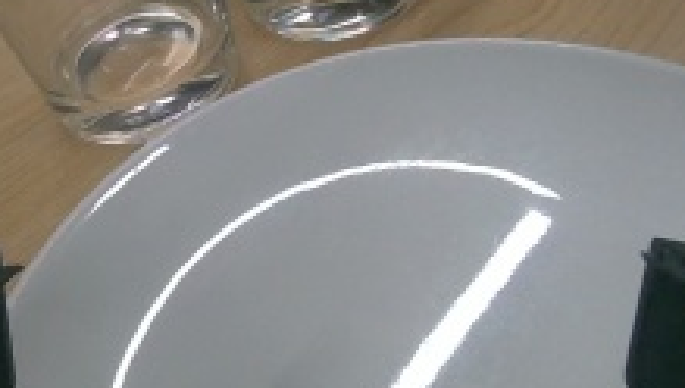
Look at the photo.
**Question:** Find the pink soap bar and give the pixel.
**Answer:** Not found

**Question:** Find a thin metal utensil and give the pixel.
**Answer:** Not in the image

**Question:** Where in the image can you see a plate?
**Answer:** x=458, y=370

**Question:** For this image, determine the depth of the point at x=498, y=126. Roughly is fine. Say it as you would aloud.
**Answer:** Eighteen centimetres

